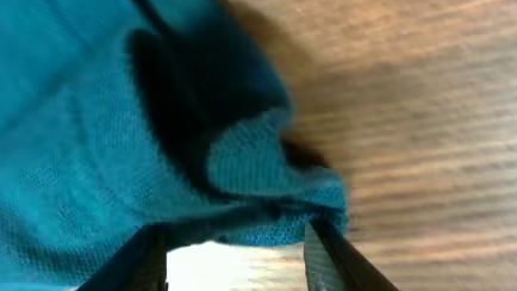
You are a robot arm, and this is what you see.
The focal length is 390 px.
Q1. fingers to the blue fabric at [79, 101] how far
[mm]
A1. ~53 millimeters.

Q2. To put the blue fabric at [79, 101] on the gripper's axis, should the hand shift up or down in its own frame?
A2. Up.

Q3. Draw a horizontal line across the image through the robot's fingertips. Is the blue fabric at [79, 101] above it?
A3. Yes.

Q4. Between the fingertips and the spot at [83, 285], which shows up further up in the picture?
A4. The fingertips.

